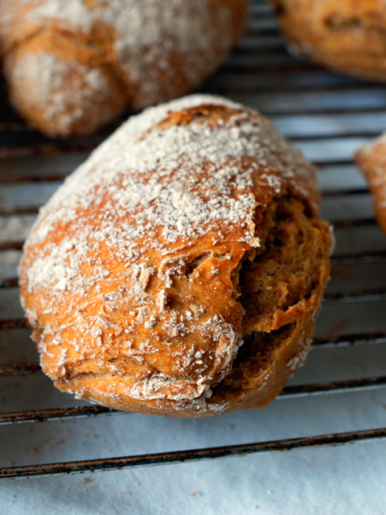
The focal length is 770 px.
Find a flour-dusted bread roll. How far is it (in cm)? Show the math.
Pixel: (179, 264)
Edges: (90, 399), (271, 126)
Size in the image = sqrt((271 - 90)^2 + (399 - 126)^2) = 328 px
Actual size: about 9.5 cm
Depth = focal length * actual size / size in the image = 770 * 9.5 / 328 = 22.3 cm
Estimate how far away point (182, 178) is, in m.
0.230
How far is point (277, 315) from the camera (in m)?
0.218
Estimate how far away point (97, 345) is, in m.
0.214
